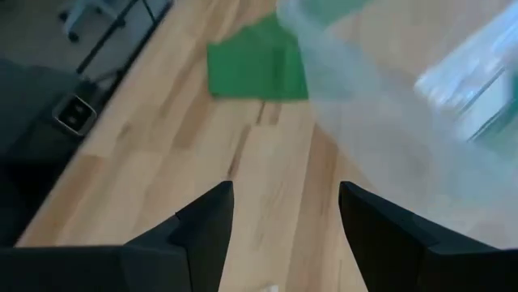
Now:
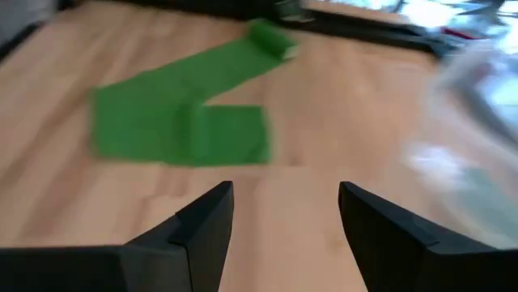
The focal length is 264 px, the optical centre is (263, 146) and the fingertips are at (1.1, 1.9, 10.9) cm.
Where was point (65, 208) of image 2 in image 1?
[194, 134]
